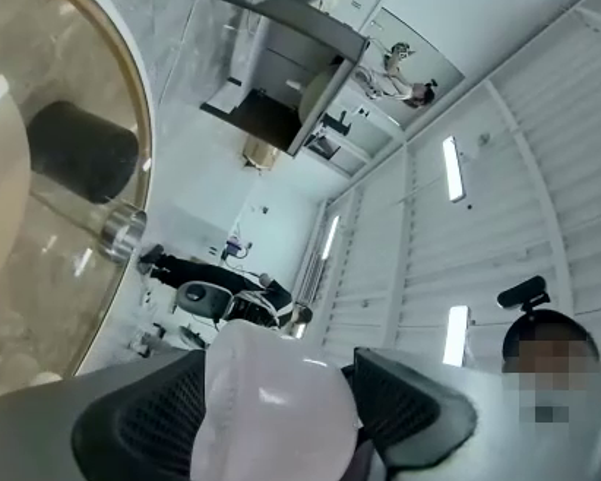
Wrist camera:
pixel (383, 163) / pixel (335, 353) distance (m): 4.31
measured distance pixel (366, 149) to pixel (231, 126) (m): 3.77
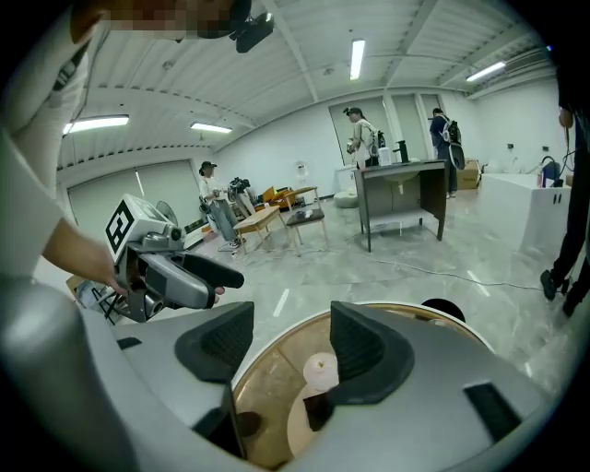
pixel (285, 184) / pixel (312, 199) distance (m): 1.01
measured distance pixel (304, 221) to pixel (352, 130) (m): 3.68
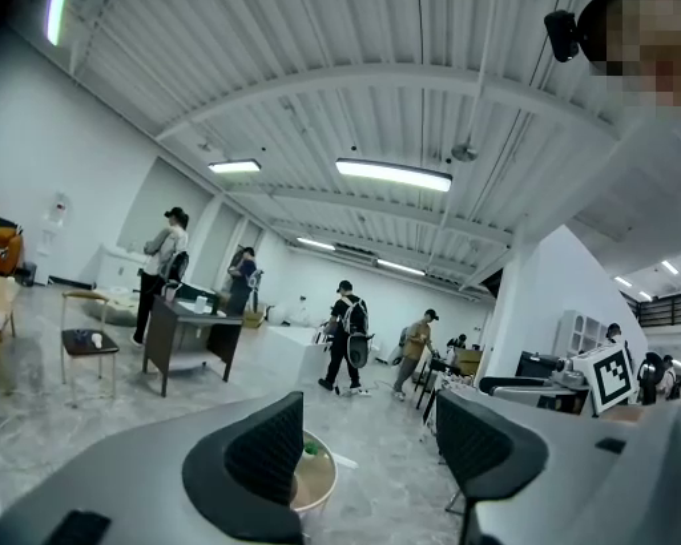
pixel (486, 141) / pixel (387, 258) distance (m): 3.59
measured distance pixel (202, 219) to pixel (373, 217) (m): 3.95
